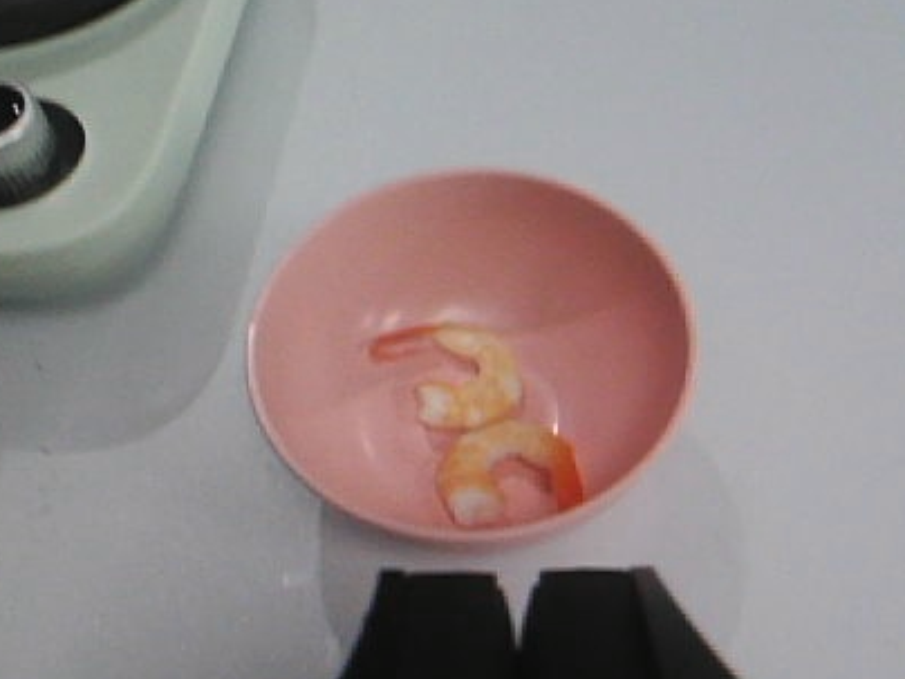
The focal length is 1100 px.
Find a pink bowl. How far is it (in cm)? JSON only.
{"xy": [520, 256], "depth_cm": 37.8}
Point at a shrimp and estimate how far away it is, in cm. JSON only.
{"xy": [471, 494], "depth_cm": 35.1}
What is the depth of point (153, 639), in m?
0.34
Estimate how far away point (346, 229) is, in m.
0.36
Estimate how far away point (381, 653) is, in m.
0.10
